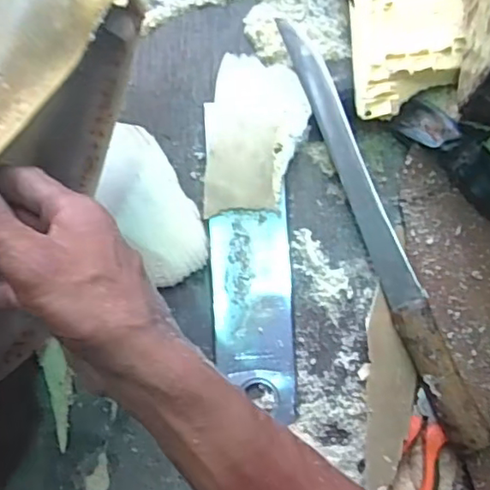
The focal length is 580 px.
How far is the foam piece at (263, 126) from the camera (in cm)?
55.7
